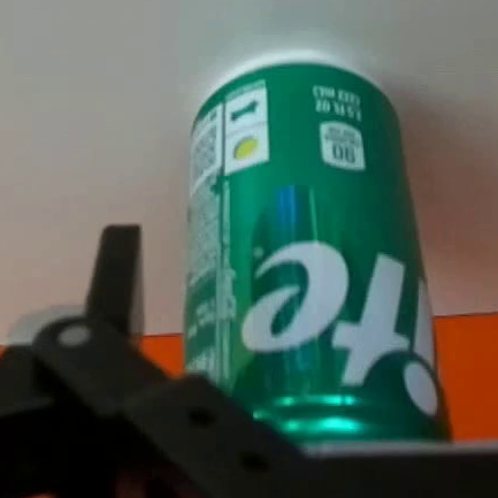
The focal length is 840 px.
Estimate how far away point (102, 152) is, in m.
0.24
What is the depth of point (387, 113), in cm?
21.4
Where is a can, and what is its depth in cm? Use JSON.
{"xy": [309, 329], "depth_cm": 16.2}
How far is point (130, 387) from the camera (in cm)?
10.4
